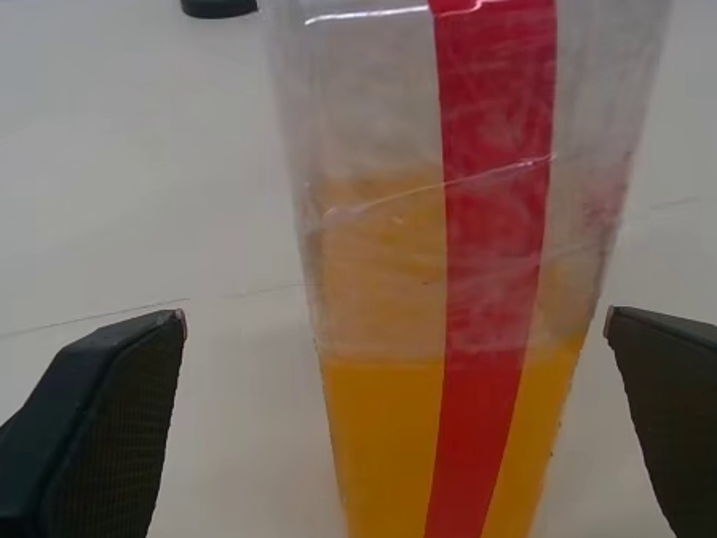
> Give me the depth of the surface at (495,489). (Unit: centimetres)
approx. 11.7 cm
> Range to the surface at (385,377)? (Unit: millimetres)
approx. 98 mm
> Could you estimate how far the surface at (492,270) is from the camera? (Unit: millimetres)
approx. 87 mm
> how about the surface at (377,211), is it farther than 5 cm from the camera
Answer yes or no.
yes
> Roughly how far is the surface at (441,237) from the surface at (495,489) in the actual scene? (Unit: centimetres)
approx. 5.7 cm
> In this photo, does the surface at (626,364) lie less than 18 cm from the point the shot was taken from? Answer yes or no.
yes
